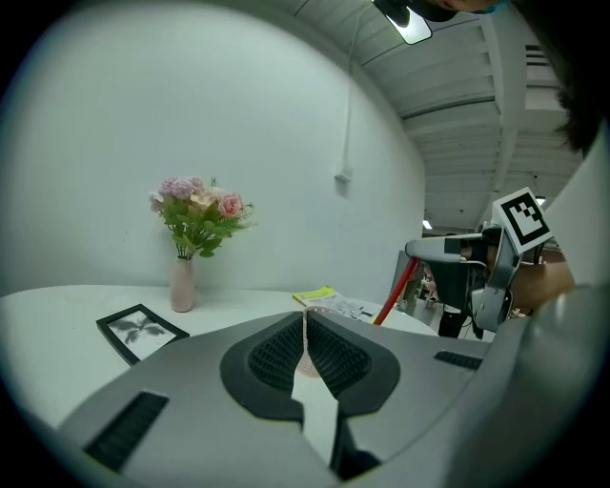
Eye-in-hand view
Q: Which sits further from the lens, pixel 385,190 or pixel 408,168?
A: Pixel 408,168, it's more distant.
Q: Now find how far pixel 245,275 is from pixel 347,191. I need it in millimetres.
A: Looks like 659 millimetres.
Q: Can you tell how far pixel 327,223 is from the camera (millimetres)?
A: 690 millimetres.
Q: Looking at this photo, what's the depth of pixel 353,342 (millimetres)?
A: 64 millimetres from the camera.
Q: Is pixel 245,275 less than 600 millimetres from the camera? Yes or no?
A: yes
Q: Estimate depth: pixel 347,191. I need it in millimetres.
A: It's about 752 millimetres away.
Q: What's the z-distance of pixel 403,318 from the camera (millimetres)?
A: Maybe 465 millimetres.
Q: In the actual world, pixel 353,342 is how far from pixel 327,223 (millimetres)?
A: About 648 millimetres apart.
